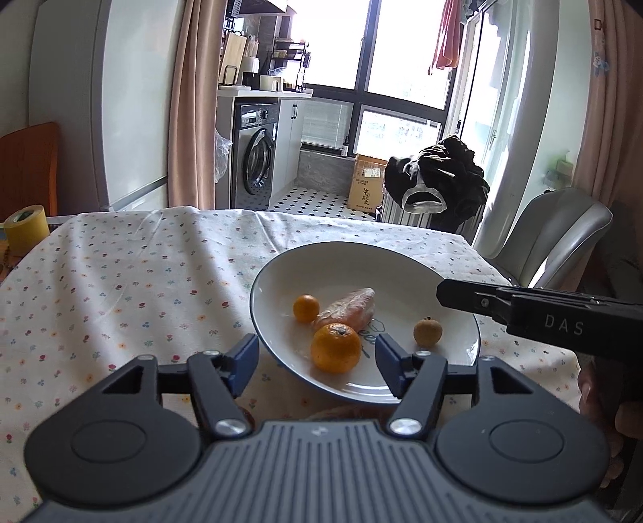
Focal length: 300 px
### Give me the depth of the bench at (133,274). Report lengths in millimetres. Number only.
290

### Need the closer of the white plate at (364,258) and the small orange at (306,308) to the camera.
small orange

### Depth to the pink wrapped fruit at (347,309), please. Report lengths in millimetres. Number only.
260

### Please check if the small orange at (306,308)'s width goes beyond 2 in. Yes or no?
no

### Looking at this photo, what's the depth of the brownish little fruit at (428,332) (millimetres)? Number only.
249

